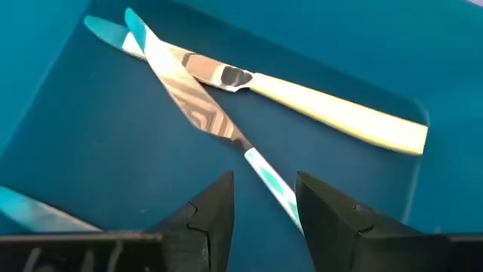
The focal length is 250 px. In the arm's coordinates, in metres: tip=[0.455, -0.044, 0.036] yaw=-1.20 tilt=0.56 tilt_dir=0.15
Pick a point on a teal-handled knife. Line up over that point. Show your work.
Teal-handled knife: pixel (41, 218)
Going straight down, the gripper lands at: (255, 182)
Offset right in the picture: about -0.108 m
Offset up in the picture: about -0.019 m
Picture right, in the arm's axes = (cos(yaw), sin(yaw)) = (cos(-1.20), sin(-1.20)) = (0.362, -0.932)
Picture up, in the arm's axes = (-sin(yaw), cos(yaw)) = (0.932, 0.362)
Move = offset right * picture right + offset up * picture up = -0.108 * (0.362, -0.932) + (-0.019) * (0.932, 0.362) = (-0.057, 0.094) m
Goal = tip + move = (0.455, -0.044) + (-0.057, 0.094) = (0.398, 0.050) m
Distance to move = sqrt((-0.057)^2 + 0.094^2) = 0.110 m
Lined up to begin with (within 0.02 m)? 0.110 >= 0.02, so no
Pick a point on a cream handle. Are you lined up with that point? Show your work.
Cream handle: pixel (383, 129)
Going straight down, the gripper lands at: (255, 182)
Offset right in the picture: about 0.077 m
Offset up in the picture: about 0.030 m
Picture right, in the arm's axes = (cos(yaw), sin(yaw)) = (cos(-1.20), sin(-1.20)) = (0.362, -0.932)
Picture up, in the arm's axes = (-sin(yaw), cos(yaw)) = (0.932, 0.362)
Move = offset right * picture right + offset up * picture up = 0.077 * (0.362, -0.932) + 0.030 * (0.932, 0.362) = (0.056, -0.061) m
Goal = tip + move = (0.455, -0.044) + (0.056, -0.061) = (0.511, -0.105) m
Distance to move = sqrt(0.056^2 + (-0.061)^2) = 0.083 m
Lined up (within 0.02 m)? 0.083 >= 0.02, so no
